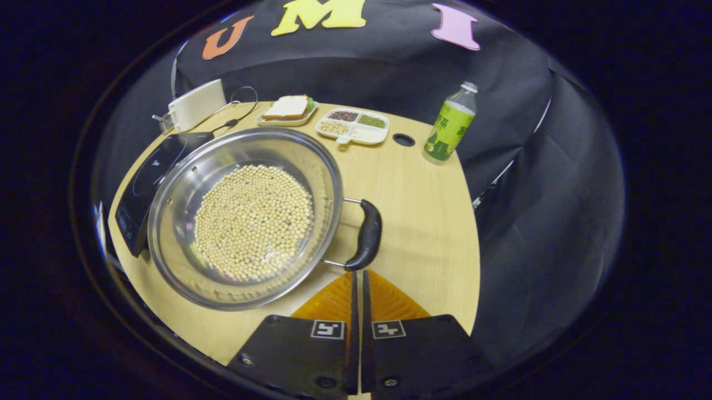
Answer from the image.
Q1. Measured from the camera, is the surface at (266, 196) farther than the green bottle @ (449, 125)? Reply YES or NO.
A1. NO

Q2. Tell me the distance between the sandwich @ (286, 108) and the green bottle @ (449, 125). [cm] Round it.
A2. 39 centimeters

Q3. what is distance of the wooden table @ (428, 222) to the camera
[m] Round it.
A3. 0.27 meters

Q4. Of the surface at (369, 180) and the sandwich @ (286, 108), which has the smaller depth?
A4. the surface at (369, 180)

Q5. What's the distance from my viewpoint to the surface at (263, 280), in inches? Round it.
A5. 7 inches

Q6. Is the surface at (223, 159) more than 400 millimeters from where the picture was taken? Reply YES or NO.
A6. NO

